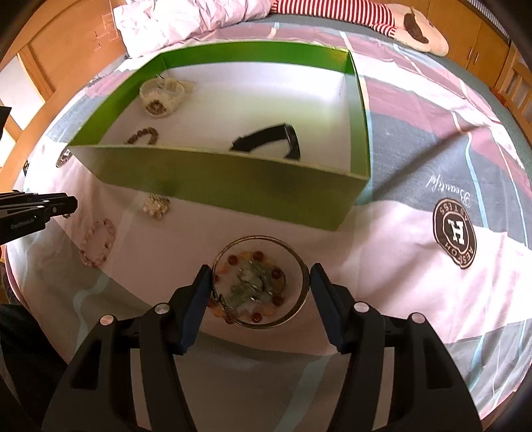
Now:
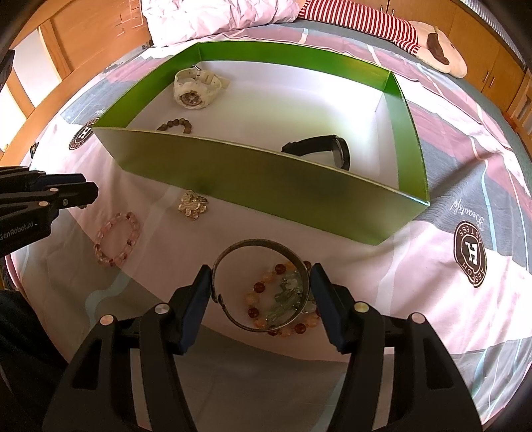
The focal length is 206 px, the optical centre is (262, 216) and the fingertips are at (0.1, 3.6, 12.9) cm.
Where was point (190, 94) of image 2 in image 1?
[154, 103]
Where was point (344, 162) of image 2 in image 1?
[291, 149]
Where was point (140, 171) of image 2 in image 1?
[114, 182]
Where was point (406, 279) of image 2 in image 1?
[374, 264]
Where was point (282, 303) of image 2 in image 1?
[239, 293]
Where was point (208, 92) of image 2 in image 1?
[171, 99]
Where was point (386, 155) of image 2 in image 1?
[341, 136]
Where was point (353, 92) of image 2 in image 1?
[317, 78]
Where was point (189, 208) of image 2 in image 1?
[152, 209]
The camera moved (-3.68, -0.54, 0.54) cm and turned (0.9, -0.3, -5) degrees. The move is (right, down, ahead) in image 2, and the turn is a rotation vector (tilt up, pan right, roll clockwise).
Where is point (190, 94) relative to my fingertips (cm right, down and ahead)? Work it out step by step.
Same point in image 1: (154, 103)
Lens distortion: too large to triangulate
Estimated depth ~ 20.7 cm
Right of the camera ~ -8.8 cm
Down from the camera ~ -15.0 cm
From the fingertips = (right, down, depth) - fingertips = (-8.8, -15.0, 20.7) - (0.1, 3.6, 12.9) = (-8.9, -18.6, 7.8) cm
If I closed now, would that point be between the fingertips? no
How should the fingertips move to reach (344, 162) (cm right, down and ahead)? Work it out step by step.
Same point in image 1: (291, 149)
Lens distortion: too large to triangulate
Estimated depth ~ 15.5 cm
Right of the camera ~ 6.7 cm
Down from the camera ~ -4.5 cm
From the fingertips = (right, down, depth) - fingertips = (6.7, -4.5, 15.5) - (0.1, 3.6, 12.9) = (6.6, -8.1, 2.6) cm
If I closed now, would that point be between the fingertips? no
